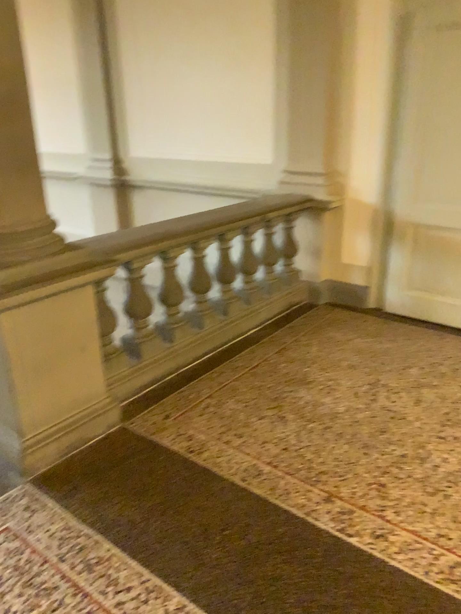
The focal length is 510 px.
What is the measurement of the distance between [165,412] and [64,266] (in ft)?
3.35

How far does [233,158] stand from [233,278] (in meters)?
1.45

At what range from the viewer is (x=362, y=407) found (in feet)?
9.20

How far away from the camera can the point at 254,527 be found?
2014 mm

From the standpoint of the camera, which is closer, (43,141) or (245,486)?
(43,141)

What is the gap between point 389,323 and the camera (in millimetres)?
3873

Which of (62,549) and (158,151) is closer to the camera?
(62,549)

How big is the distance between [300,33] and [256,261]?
1.80 meters

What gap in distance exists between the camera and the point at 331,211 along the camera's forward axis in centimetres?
415

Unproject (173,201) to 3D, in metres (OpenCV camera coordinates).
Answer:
(-0.55, -0.96, 4.95)

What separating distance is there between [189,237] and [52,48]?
1231mm

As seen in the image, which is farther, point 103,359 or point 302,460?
point 103,359

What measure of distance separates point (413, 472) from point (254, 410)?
880 mm

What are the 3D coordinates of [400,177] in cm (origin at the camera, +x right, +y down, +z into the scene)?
(126, -90, 374)

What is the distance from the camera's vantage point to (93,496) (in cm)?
220

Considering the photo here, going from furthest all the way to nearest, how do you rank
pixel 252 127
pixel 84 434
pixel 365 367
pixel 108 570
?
pixel 252 127, pixel 365 367, pixel 84 434, pixel 108 570

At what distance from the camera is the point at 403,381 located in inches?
120

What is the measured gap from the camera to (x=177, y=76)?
4691mm

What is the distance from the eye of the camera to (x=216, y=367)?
10.8 feet

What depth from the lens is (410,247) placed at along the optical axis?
3877 millimetres

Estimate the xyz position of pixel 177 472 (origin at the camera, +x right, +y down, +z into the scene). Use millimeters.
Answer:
(-238, 791, 2332)

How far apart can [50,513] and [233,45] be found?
3962 millimetres

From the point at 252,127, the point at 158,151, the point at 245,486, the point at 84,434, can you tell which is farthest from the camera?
the point at 158,151
